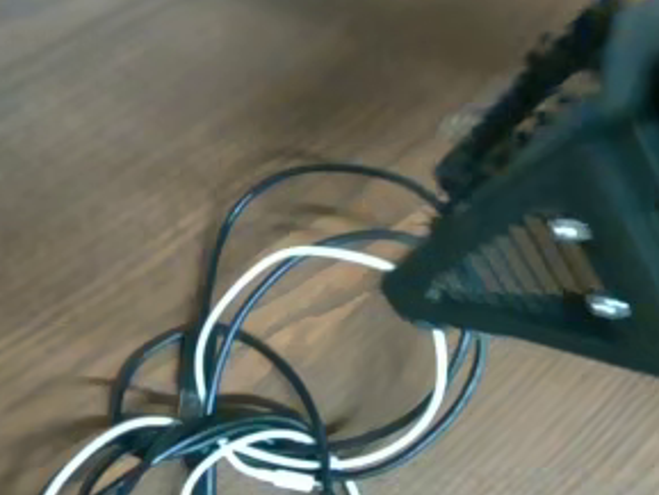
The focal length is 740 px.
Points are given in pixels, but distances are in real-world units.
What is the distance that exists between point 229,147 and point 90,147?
71 mm

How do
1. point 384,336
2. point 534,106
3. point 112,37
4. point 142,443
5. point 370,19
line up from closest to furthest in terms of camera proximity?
point 534,106 < point 142,443 < point 384,336 < point 112,37 < point 370,19

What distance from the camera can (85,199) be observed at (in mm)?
368

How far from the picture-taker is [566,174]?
0.152 metres

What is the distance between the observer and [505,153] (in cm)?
23.4

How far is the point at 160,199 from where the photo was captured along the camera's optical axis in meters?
0.376

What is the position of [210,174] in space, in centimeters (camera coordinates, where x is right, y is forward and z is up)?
(-6.2, 38.6, 3.8)

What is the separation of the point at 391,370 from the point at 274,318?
6.3 centimetres

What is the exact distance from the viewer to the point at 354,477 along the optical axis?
34.1cm

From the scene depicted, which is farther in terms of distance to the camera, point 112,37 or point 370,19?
point 370,19

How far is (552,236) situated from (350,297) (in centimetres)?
21.5

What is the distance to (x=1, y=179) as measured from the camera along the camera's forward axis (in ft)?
1.191

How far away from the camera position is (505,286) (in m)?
0.188

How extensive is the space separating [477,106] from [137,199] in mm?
200

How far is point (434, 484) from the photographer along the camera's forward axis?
349mm

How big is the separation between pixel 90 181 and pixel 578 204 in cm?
27.8

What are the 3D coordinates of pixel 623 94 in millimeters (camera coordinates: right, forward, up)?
(57, 150, 30)

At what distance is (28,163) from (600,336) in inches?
11.69

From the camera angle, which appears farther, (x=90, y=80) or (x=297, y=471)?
(x=90, y=80)

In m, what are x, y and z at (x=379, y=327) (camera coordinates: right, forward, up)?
(0.025, 0.373, -0.040)

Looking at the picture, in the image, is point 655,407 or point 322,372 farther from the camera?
point 655,407

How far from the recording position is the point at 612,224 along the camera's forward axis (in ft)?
0.500

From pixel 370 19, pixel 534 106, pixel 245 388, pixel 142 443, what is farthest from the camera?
pixel 370 19
